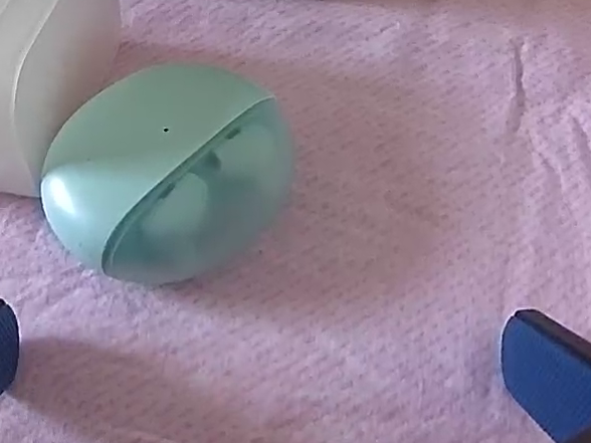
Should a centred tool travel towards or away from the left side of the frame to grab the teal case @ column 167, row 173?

towards

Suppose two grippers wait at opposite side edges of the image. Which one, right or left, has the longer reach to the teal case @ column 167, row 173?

right

